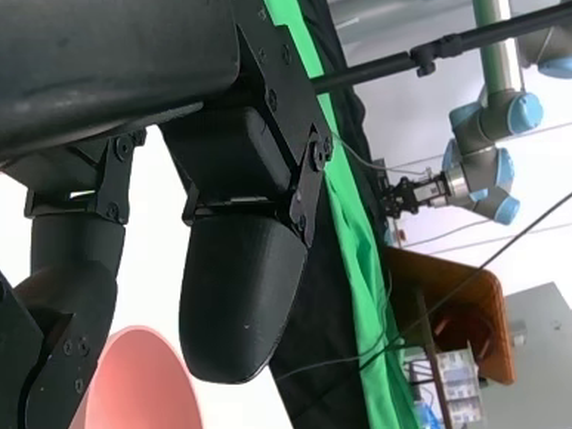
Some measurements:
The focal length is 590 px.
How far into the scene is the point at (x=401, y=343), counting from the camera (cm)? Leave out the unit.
109.8
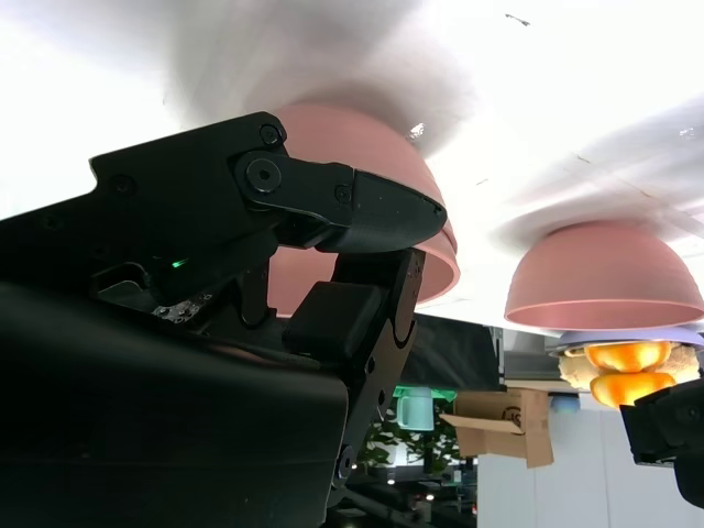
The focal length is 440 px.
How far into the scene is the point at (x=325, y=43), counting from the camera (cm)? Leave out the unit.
14.4
